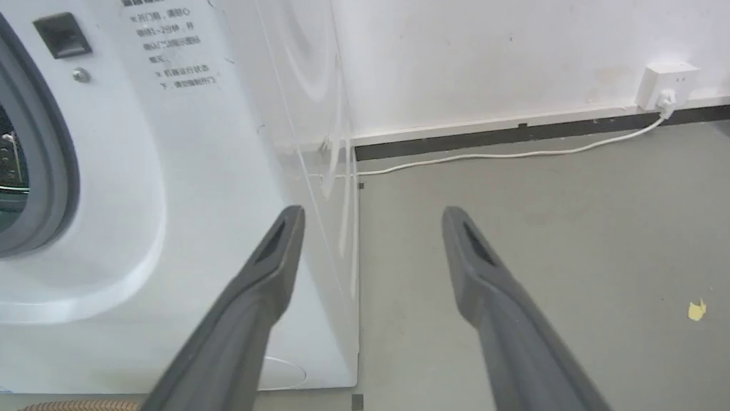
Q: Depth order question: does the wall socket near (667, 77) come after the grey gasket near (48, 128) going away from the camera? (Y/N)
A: Y
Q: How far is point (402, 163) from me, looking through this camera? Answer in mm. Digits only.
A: 772
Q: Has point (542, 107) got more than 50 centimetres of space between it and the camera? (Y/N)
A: Y
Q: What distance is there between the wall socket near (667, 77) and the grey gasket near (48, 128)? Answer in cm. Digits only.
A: 99
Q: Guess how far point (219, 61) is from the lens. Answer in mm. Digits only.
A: 196
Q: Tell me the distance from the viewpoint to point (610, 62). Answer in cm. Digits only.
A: 68
